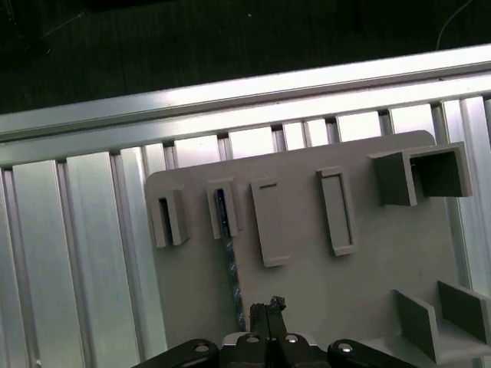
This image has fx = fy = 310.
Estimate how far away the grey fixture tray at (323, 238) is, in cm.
22.1
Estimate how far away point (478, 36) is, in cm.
107.0
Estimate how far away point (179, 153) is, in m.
0.219
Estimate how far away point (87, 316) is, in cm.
21.7
